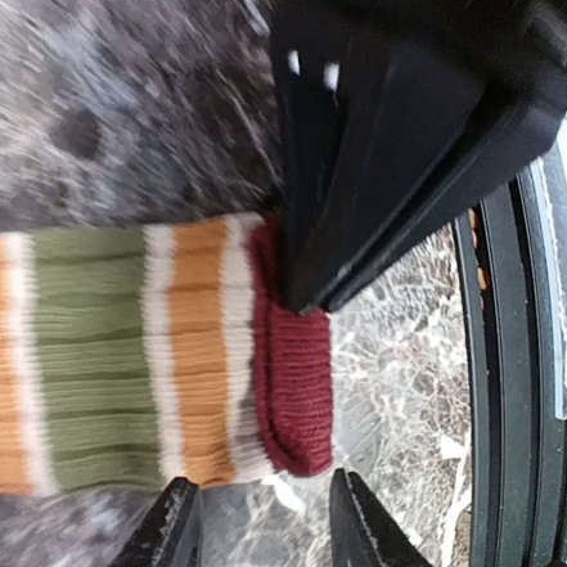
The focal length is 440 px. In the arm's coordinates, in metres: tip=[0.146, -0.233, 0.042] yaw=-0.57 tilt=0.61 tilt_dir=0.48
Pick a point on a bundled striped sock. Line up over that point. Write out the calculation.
Bundled striped sock: pixel (45, 361)
Spot straight below the gripper: (235, 458)
Offset right in the picture ≈ -0.052 m
Offset up in the picture ≈ 0.030 m
Picture right, in the arm's axes = (cos(yaw), sin(yaw)) = (cos(-0.57), sin(-0.57)) = (0.842, -0.540)
Picture up, in the arm's axes = (-sin(yaw), cos(yaw)) = (0.540, 0.842)
Move = offset right * picture right + offset up * picture up = -0.052 * (0.842, -0.540) + 0.030 * (0.540, 0.842) = (-0.028, 0.053) m
Target = tip + move = (0.146, -0.233) + (-0.028, 0.053) = (0.118, -0.180) m
Distance to move = sqrt((-0.028)^2 + 0.053^2) = 0.060 m
Lined up before moving (within 0.02 m)? 0.060 >= 0.02, so no
